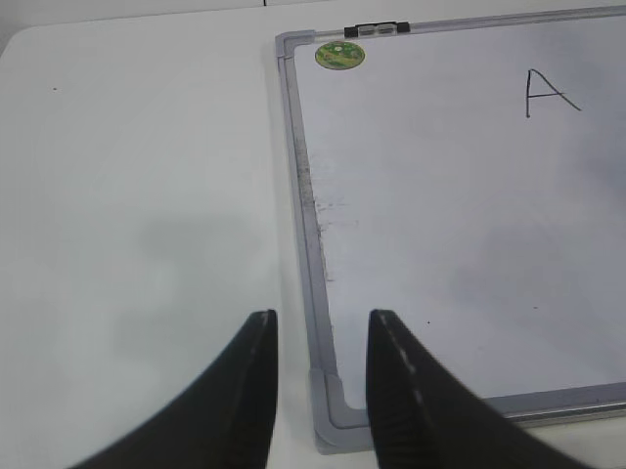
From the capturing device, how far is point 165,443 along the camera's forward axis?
6.6 cm

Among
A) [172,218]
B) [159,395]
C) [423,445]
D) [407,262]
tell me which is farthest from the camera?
[172,218]

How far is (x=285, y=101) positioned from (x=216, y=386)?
44.3cm

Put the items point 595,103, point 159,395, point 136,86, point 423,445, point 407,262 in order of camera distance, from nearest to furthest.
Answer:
point 423,445
point 159,395
point 407,262
point 595,103
point 136,86

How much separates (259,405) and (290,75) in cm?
47.3

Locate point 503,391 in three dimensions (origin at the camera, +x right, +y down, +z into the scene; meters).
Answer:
(0.119, 0.108, 0.304)

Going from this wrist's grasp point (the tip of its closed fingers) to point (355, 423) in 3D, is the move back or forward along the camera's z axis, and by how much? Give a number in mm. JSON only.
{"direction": "forward", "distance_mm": 173}

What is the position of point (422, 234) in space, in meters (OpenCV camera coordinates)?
(0.087, 0.012, 0.384)

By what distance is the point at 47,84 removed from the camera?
1.780ft

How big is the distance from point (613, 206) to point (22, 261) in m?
0.479

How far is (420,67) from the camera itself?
52.1 cm

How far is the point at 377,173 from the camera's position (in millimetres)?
428

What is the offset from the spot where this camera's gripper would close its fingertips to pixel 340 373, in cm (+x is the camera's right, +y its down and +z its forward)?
(1.6, 7.0, 19.5)

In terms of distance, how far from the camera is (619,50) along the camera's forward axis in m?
0.526

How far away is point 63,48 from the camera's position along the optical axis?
0.587 m

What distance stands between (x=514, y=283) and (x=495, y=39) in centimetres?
32.2

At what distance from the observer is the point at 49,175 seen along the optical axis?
1.483 feet

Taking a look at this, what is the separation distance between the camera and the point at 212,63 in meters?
0.556

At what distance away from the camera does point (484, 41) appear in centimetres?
54.7

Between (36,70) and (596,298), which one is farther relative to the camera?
(36,70)

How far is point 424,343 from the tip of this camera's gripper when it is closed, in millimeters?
225

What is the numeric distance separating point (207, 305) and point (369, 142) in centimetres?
21.2

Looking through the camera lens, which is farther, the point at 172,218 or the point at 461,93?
the point at 461,93

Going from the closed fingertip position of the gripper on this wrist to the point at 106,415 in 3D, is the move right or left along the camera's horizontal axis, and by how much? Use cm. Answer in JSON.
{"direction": "left", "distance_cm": 13.5}

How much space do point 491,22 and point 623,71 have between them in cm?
15.2

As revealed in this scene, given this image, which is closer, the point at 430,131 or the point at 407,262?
the point at 407,262

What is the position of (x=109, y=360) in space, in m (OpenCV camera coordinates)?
(-0.141, 0.098, 0.336)
